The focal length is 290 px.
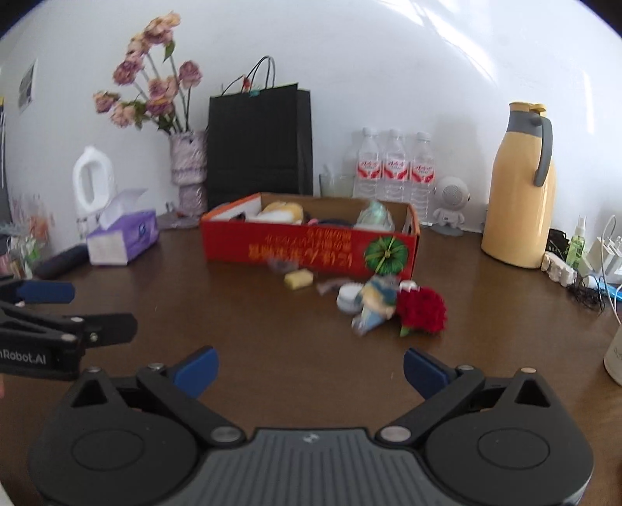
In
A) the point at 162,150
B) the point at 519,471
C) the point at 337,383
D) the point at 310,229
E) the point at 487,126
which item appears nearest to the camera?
the point at 519,471

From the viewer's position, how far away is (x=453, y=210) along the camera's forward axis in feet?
1.932

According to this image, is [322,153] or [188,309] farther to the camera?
[322,153]

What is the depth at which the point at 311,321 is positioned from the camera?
30.1cm

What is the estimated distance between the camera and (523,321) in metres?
0.287

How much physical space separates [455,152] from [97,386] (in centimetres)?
73.4

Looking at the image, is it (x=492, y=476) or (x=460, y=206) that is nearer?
(x=492, y=476)

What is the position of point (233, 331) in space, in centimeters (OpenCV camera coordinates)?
(-7.9, 5.2, 28.3)

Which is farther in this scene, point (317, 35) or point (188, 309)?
point (317, 35)

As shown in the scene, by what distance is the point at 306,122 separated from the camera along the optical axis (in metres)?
0.607

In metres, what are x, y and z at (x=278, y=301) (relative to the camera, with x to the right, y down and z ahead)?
(-0.039, 0.025, 0.337)

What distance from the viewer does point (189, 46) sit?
603 millimetres

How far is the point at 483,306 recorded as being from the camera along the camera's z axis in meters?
0.321

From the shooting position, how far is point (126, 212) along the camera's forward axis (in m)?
0.475

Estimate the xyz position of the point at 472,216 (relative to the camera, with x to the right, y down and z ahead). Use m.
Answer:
(0.399, -0.159, 0.630)

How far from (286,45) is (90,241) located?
65.0 centimetres

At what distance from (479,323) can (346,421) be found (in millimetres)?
203

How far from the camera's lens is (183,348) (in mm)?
256

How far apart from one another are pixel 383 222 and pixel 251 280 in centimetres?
26.1

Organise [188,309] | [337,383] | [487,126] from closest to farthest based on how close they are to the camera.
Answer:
1. [337,383]
2. [188,309]
3. [487,126]

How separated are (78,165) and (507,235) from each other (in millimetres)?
874

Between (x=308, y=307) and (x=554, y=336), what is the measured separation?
0.311m

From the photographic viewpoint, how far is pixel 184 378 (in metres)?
0.092
